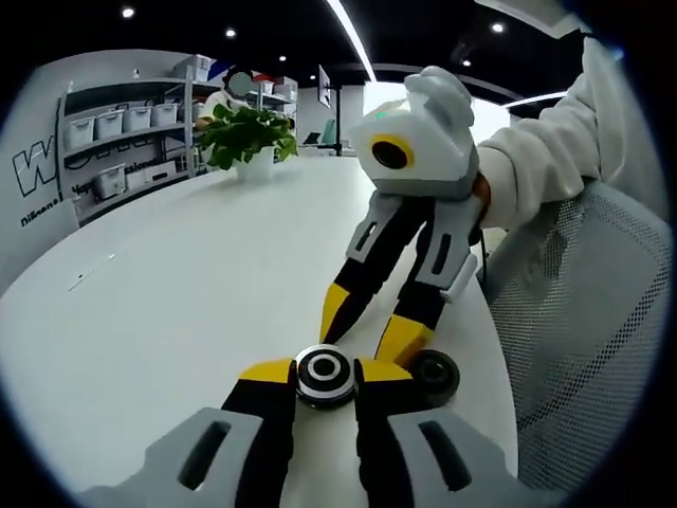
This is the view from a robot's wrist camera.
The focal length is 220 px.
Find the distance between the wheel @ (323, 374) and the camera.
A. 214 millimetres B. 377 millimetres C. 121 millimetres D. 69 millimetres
C. 121 millimetres
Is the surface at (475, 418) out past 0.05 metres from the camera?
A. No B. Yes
B. Yes
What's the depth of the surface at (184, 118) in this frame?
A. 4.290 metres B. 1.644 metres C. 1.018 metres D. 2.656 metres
B. 1.644 metres
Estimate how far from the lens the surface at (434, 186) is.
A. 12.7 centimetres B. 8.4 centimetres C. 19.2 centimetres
A. 12.7 centimetres
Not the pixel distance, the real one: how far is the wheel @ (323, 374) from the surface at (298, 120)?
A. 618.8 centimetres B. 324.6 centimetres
A. 618.8 centimetres
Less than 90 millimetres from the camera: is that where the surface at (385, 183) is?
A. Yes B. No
B. No
